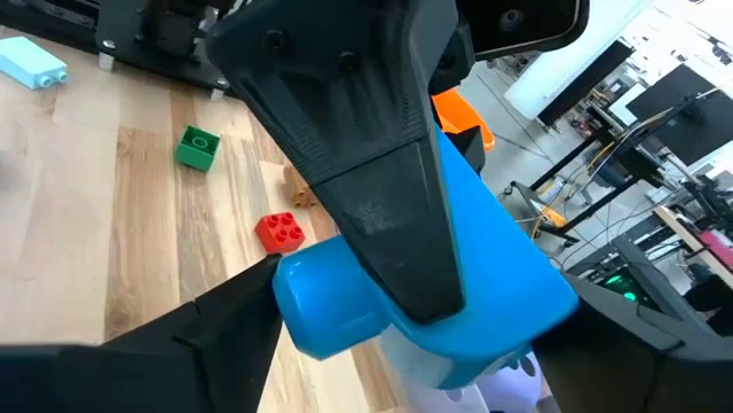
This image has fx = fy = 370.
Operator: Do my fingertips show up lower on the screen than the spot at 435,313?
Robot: no
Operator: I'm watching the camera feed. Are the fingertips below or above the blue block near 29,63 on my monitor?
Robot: below
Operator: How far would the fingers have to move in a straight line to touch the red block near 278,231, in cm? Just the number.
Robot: 23.7
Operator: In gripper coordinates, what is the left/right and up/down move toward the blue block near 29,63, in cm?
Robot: left by 28.2 and up by 6.0
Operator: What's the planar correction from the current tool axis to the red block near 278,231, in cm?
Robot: left by 8.8 and down by 7.9
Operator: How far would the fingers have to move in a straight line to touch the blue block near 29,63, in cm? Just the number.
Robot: 36.4
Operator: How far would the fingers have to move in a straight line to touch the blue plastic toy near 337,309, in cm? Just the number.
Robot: 3.4
